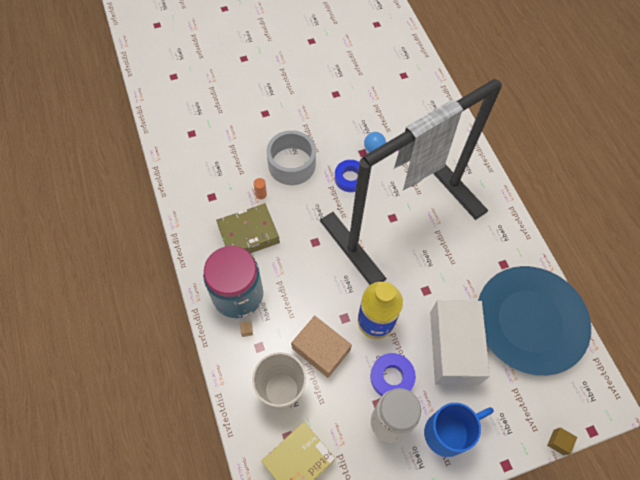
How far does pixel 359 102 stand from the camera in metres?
1.194

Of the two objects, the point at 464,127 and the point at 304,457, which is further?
the point at 464,127

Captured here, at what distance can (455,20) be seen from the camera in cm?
246.3

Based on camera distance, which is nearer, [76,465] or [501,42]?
[76,465]

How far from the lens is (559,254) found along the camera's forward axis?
6.583ft

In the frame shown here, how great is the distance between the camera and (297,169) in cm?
106.7

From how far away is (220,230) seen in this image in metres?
1.034

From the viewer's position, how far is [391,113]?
118.3 cm

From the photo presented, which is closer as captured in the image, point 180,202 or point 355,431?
point 355,431

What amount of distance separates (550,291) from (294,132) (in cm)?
53.7

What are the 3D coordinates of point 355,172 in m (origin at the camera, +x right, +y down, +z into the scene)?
(0.067, -0.128, 1.120)

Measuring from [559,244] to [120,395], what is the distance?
1.514 m

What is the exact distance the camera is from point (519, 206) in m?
1.096

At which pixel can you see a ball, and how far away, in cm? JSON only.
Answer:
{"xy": [374, 141], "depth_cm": 110.5}

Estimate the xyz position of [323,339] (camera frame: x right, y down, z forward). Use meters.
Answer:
(0.006, 0.159, 0.942)

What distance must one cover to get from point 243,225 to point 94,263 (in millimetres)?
1119

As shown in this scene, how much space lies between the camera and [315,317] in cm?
95.7

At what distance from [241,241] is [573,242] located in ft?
4.660
